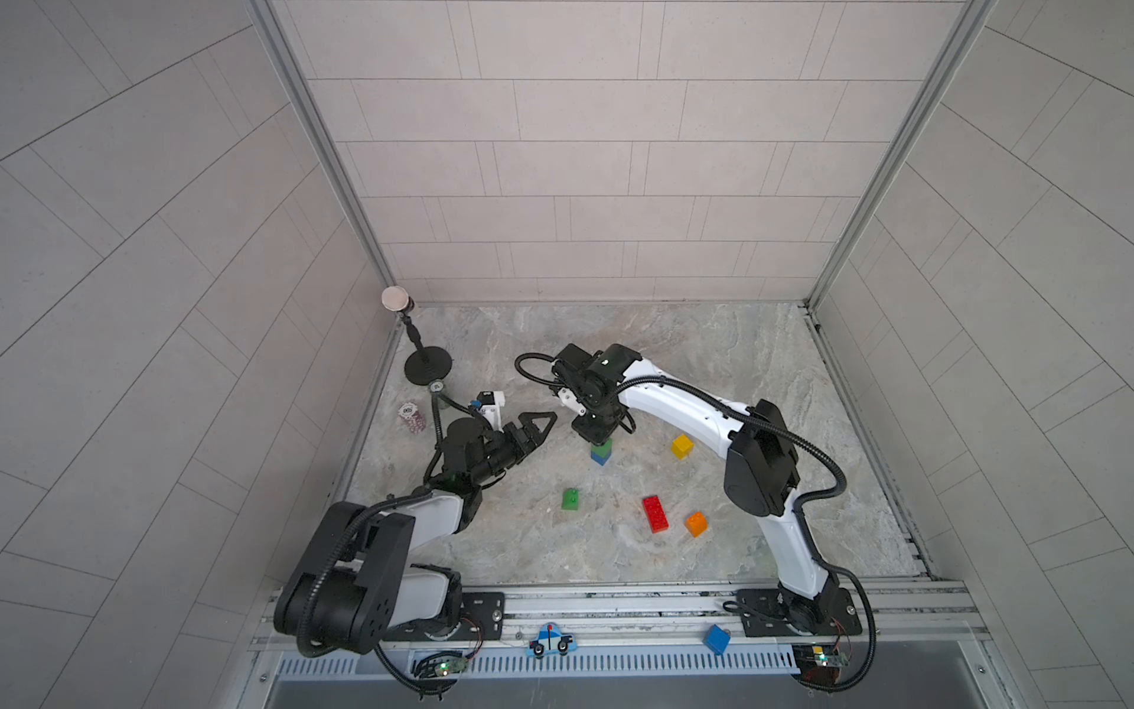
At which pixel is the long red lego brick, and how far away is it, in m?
(653, 507), 0.831 m
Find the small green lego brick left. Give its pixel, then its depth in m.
(570, 500), 0.846 m
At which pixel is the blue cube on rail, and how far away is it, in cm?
(716, 639), 69.9 cm
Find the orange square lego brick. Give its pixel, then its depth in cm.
(697, 524), 82.2 cm
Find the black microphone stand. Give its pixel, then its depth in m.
(430, 366), 1.060 m
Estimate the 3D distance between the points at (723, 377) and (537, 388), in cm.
45.0
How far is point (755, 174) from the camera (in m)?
0.970
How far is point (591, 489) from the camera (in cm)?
88.0
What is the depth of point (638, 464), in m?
0.915
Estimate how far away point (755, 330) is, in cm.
115.8
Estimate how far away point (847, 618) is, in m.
0.732
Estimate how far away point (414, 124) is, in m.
0.877
